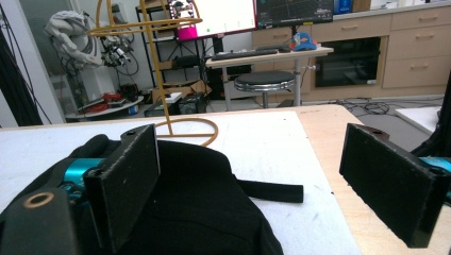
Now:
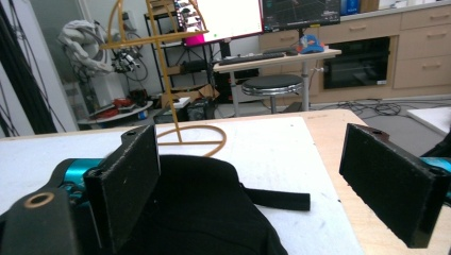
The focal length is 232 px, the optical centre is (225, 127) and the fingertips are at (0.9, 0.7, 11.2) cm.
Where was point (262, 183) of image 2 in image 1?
[254, 175]
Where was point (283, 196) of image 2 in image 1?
[276, 187]
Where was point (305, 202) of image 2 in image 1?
[298, 194]
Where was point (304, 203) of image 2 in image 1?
[297, 195]
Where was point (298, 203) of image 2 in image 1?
[291, 195]
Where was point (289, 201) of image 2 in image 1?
[282, 193]
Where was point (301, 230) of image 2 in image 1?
[294, 221]
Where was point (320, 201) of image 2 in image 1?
[313, 193]
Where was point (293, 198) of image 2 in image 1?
[285, 189]
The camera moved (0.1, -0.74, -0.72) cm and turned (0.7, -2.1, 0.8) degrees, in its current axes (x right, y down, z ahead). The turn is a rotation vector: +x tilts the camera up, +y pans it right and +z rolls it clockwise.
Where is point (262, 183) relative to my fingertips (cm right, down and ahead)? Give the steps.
In image 1: (254, 175)
Lens distortion: small
With the camera's turn undone = (254, 175) rotated by (-0.7, 2.1, -0.8) degrees = (263, 178)
Disparity in y = 178 − 183 = -5 px, too small to triangulate
Depth by eye ≈ 27.3 cm
Right of the camera = (x − centre x) × depth ÷ focal length = (262 − 225) × 27.3 ÷ 232 = 4.4 cm
Down from the camera = (y − centre y) × depth ÷ focal length = (183 − 127) × 27.3 ÷ 232 = 6.6 cm
Offset = (right, down, depth) − fingertips = (4.4, 6.6, 27.3) − (0.9, 0.7, 11.2) = (3.5, 5.9, 16.1) cm
If I closed now, would that point be between the fingertips? no
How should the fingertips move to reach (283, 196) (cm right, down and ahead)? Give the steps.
In image 1: (276, 187)
Lens distortion: small
With the camera's turn undone = (276, 187) rotated by (-0.7, 2.1, -0.8) degrees = (286, 190)
Disparity in y = 190 − 196 = -6 px, too small to triangulate
Depth by eye ≈ 22.5 cm
Right of the camera = (x − centre x) × depth ÷ focal length = (283 − 225) × 22.5 ÷ 232 = 5.6 cm
Down from the camera = (y − centre y) × depth ÷ focal length = (196 − 127) × 22.5 ÷ 232 = 6.7 cm
Offset = (right, down, depth) − fingertips = (5.6, 6.7, 22.5) − (0.9, 0.7, 11.2) = (4.7, 6.0, 11.3) cm
If I closed now, would that point be between the fingertips? no
